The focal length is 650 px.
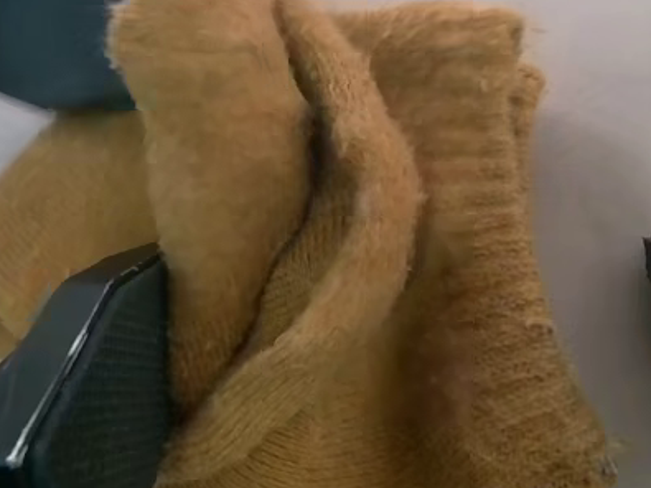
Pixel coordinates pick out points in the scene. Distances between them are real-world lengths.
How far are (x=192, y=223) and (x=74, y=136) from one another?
47 millimetres

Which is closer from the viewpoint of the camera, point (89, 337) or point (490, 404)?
point (89, 337)

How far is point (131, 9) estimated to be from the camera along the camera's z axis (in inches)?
2.94

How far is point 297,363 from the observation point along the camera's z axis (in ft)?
0.255

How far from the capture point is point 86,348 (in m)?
0.068

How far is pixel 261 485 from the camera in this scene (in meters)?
0.088

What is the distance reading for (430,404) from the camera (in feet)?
0.291

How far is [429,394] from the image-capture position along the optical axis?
89 mm

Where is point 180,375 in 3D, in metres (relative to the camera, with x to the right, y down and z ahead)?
(-0.018, 0.017, 0.085)

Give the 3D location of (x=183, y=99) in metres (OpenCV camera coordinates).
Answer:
(-0.017, -0.017, 0.076)

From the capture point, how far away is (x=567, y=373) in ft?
0.287

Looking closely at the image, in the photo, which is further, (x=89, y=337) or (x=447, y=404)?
(x=447, y=404)

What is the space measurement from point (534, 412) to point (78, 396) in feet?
0.186

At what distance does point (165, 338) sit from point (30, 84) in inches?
2.53

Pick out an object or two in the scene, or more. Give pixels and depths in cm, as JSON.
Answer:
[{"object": "mustard-yellow soft knit ankle sock", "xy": [337, 274], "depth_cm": 7.8}]

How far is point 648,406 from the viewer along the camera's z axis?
0.090 m
